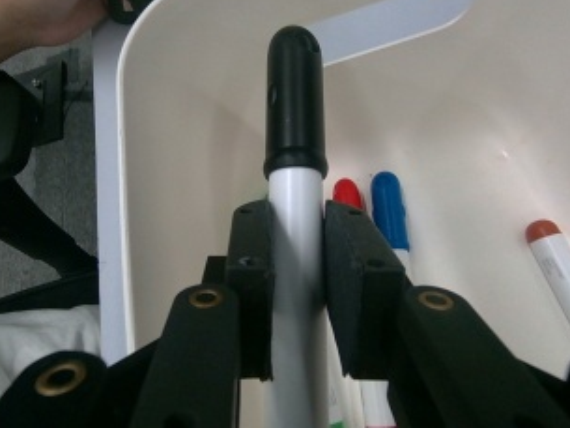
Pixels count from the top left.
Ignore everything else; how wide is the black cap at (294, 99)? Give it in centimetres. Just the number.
1.5
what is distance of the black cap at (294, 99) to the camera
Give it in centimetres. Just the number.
10.9
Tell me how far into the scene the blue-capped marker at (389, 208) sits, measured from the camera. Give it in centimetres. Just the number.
21.9
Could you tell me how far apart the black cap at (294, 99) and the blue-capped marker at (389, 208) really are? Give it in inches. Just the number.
5.1
